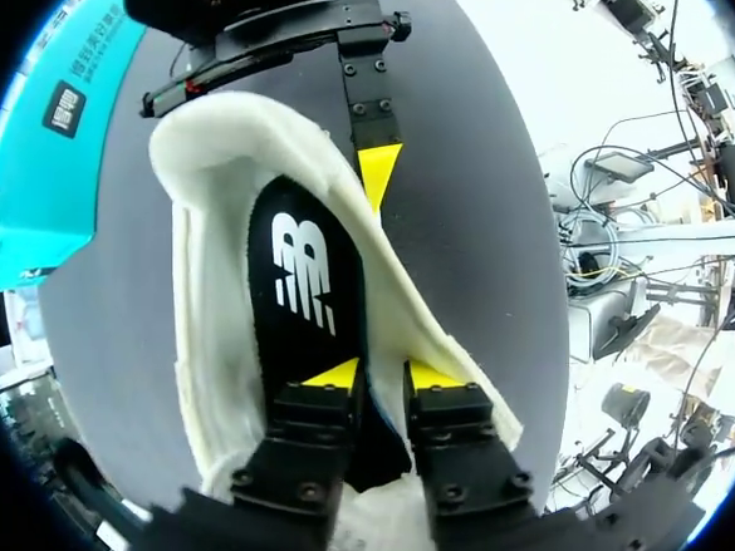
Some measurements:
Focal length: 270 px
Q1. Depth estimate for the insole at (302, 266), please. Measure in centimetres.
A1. It's 13.1cm away.

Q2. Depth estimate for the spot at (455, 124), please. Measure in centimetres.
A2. It's 16.0cm away.

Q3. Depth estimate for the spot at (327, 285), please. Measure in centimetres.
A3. It's 13.3cm away.

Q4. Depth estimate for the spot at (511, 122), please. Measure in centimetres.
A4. It's 16.2cm away.

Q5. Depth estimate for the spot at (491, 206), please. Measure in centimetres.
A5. It's 16.3cm away.

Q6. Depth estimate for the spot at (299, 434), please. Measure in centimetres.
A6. It's 7.1cm away.

